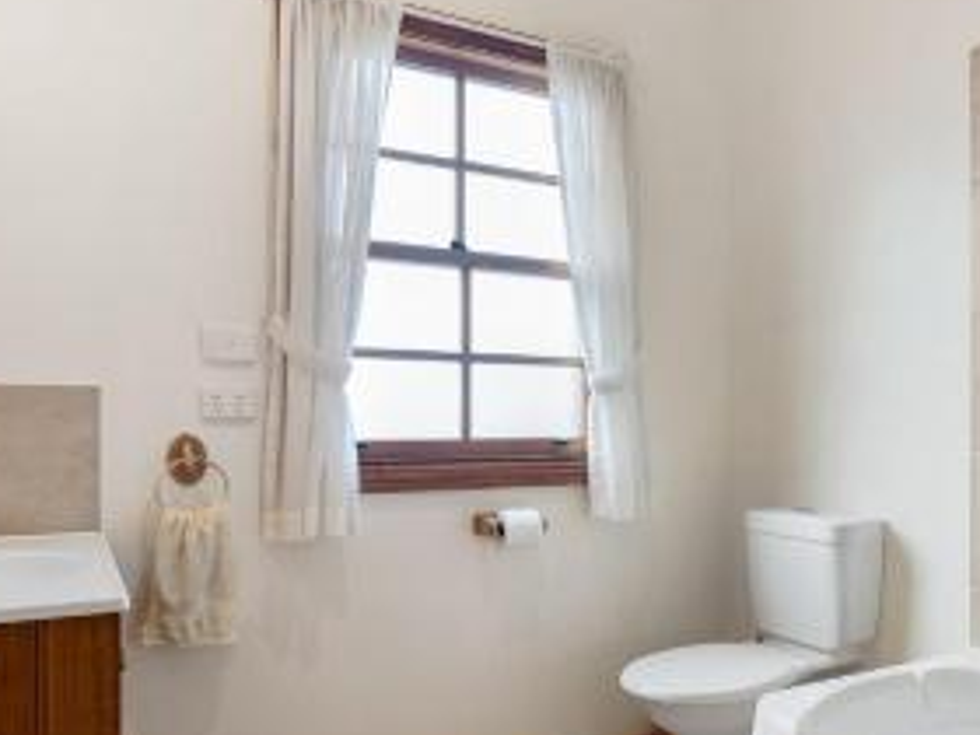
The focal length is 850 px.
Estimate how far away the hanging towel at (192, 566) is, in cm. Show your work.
Edges: (187, 504), (187, 646)
Actual span ≈ 32.0 cm
Apparent span = 646 - 504 = 142 px
Depth = focal length · actual span / apparent span = 850 · 32.0 / 142 = 191.5 cm
